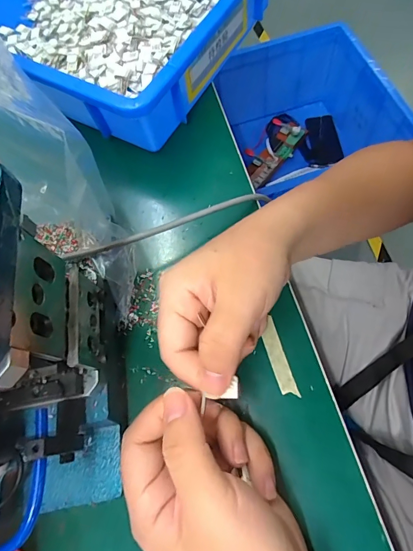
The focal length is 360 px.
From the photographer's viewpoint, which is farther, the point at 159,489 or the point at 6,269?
the point at 159,489

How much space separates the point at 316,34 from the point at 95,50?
2.235 feet

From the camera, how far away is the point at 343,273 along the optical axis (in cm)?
48.4

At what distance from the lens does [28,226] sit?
19.2 centimetres

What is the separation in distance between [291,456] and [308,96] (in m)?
0.953

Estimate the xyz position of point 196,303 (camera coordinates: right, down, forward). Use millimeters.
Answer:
(-5, 15, 218)

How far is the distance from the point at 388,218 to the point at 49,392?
311 mm

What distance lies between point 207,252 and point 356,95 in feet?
2.814

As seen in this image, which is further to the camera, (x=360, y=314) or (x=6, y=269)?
(x=360, y=314)

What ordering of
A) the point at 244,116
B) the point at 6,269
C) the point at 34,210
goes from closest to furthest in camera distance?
the point at 6,269 < the point at 34,210 < the point at 244,116

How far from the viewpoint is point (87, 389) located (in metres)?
0.247

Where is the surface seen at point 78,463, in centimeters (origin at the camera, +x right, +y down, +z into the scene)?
(-8.5, 12.3, 26.2)

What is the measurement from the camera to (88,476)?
259 millimetres

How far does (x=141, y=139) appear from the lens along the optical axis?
1.118 ft

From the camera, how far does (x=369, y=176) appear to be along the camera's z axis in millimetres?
299

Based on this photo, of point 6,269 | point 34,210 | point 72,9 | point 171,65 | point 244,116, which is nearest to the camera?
point 6,269

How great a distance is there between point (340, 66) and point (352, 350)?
0.741 m

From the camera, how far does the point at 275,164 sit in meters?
0.912

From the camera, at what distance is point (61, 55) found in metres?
0.393

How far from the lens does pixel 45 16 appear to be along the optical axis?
43.9 centimetres

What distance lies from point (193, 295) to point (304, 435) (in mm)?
136

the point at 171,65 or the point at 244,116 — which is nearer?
the point at 171,65

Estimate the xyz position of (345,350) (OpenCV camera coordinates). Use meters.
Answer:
(0.182, 0.094, 0.469)
